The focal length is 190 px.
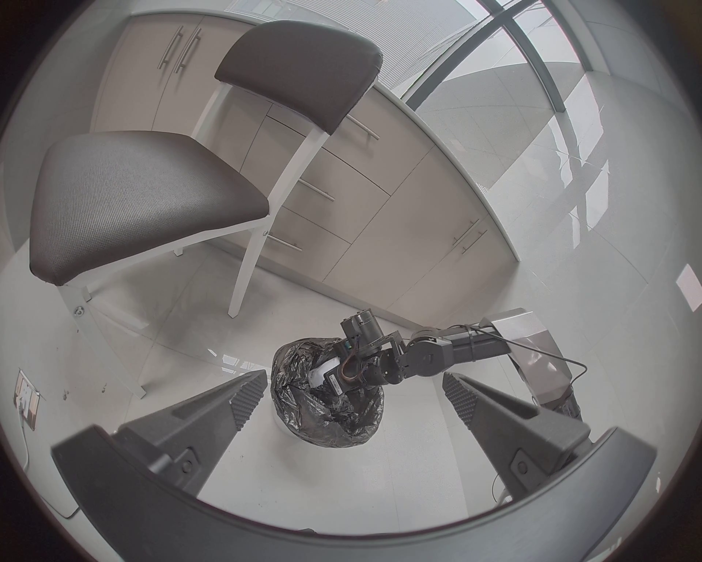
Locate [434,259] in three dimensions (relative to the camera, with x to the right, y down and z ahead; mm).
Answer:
(360, -98, 783)

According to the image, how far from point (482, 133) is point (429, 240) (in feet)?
2.874

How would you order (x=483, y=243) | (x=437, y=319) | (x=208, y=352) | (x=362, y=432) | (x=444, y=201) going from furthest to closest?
(x=437, y=319) → (x=483, y=243) → (x=444, y=201) → (x=208, y=352) → (x=362, y=432)

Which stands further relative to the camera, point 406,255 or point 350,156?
point 406,255

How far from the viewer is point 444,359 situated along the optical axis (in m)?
0.214

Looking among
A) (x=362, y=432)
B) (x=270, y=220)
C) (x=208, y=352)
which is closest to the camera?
(x=362, y=432)

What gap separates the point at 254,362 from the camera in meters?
0.521

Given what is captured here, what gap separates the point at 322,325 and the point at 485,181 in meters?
1.374

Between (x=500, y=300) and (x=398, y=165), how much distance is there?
84.3 cm

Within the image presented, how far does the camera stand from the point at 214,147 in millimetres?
412

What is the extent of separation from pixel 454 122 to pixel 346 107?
3.292ft

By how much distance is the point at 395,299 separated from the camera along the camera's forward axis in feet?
3.075

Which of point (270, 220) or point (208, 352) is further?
point (208, 352)

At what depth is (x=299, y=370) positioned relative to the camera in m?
0.339

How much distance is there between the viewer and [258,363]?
52.7cm

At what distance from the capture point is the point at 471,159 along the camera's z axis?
93.0 centimetres

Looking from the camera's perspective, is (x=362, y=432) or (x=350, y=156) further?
(x=350, y=156)

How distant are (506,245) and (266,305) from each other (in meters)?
1.122

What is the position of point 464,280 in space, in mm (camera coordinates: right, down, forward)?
(583, -5, 895)

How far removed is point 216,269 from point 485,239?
113.7 cm

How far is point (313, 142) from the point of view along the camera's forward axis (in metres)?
0.295

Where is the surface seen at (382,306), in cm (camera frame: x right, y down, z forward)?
(16.0, 13.0, 97.4)

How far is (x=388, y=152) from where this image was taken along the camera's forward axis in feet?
1.606
